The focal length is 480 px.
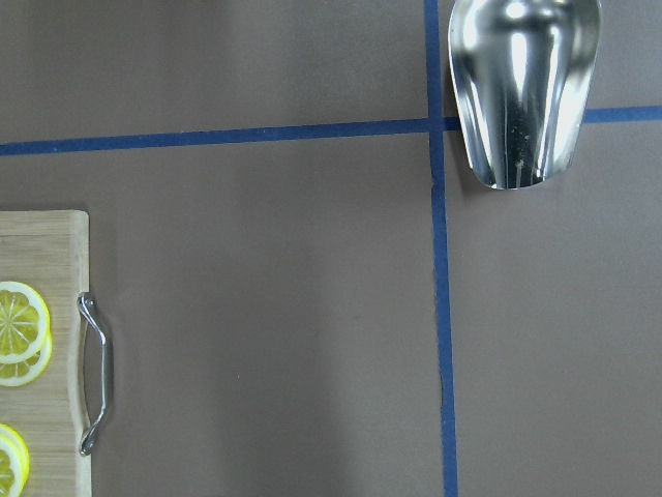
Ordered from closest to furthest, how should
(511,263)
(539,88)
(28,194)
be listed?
(539,88)
(511,263)
(28,194)

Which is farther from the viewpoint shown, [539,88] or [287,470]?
[287,470]

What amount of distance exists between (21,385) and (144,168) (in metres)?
0.182

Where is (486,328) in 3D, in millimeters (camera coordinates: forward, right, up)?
(344, 111, -59)

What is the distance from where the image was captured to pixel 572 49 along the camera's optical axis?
31.4 cm

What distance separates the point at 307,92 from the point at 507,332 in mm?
227

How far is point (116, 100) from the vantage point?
36.3 centimetres

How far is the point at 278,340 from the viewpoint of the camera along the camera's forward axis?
353 millimetres

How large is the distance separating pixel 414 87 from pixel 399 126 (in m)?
0.031

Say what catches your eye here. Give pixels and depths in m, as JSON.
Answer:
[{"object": "shiny metal scoop", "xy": [521, 89], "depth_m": 0.324}]

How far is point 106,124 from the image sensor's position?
0.364 meters

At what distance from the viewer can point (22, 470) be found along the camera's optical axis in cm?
33.9

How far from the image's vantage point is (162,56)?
0.362 m

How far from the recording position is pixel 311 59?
13.96 inches

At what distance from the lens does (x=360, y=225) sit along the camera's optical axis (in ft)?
1.151

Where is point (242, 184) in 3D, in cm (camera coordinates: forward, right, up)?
(35.7, -6.7, 4.6)

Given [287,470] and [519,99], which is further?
[287,470]

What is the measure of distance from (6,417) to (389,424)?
27.9 centimetres
